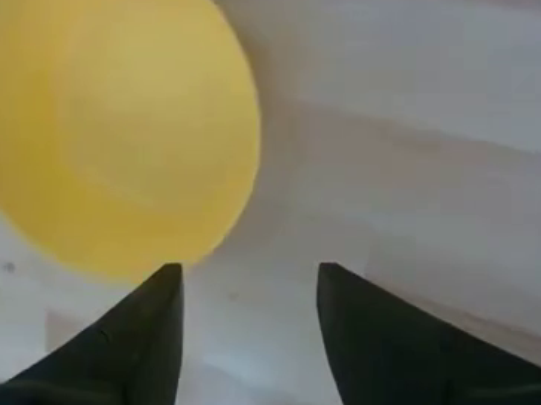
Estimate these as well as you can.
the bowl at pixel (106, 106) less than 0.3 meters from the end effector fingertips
Yes.
